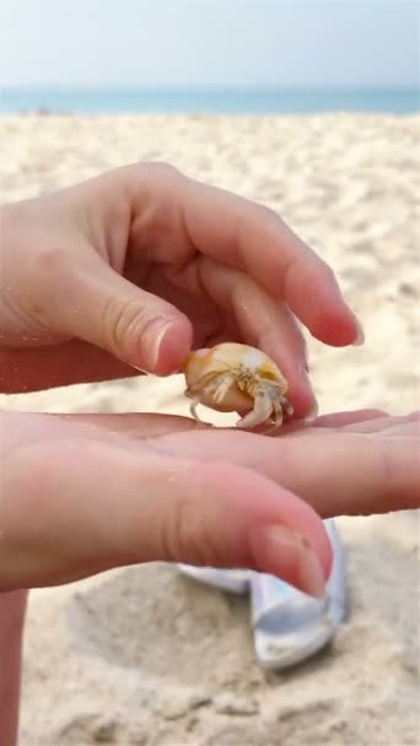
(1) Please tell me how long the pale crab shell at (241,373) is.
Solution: Somewhere around 0.9 inches.
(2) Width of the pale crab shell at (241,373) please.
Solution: Best guess: 0.6 inches.
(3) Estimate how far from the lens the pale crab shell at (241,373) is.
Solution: It's 12.5 inches away.
